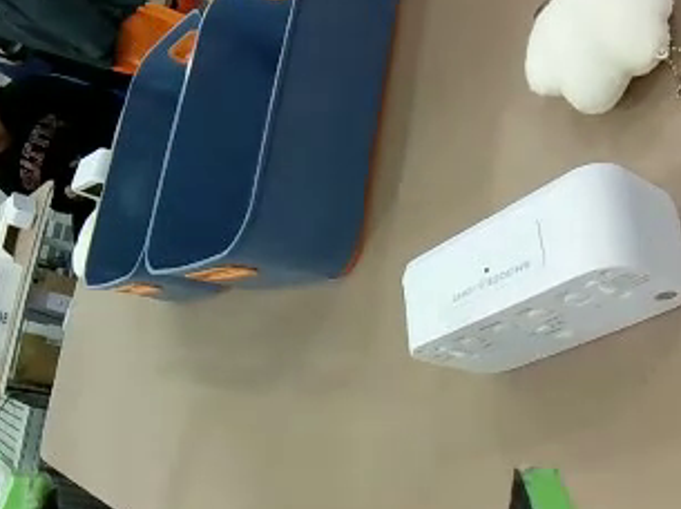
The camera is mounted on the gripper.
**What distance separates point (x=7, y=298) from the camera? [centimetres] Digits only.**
248.9

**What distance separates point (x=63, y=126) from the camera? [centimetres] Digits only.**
307.0

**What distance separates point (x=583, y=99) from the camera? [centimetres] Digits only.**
40.5

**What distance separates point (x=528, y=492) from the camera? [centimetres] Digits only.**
13.7

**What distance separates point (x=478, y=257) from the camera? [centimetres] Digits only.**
36.7

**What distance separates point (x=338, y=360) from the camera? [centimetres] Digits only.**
57.6

